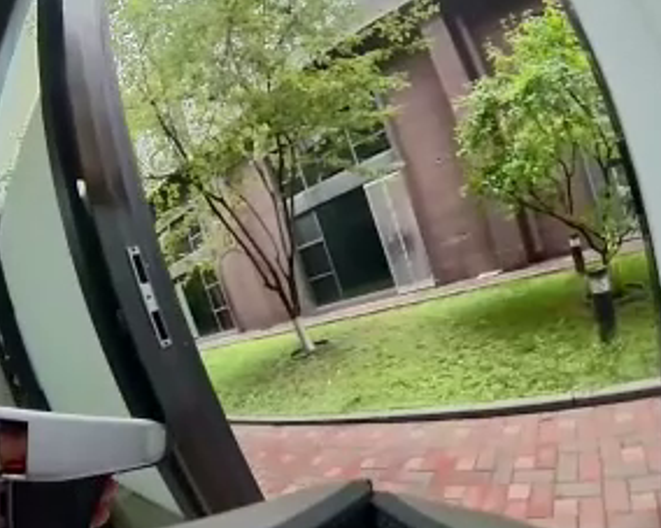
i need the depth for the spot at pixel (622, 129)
It's 674mm away.

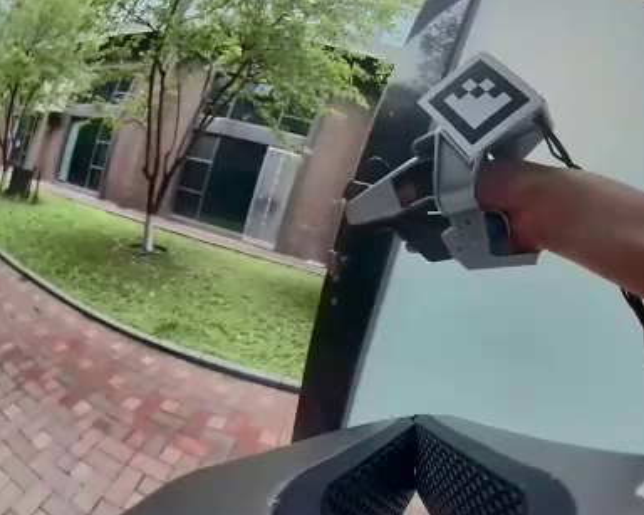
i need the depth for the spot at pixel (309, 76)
It's 2885mm away.

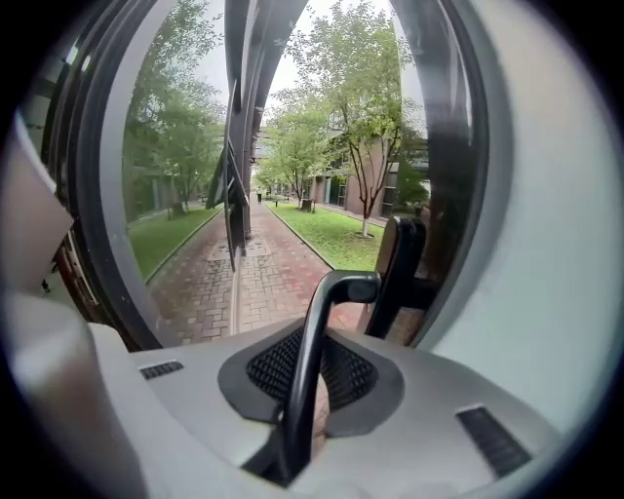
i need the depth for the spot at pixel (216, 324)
It's 1194mm away.

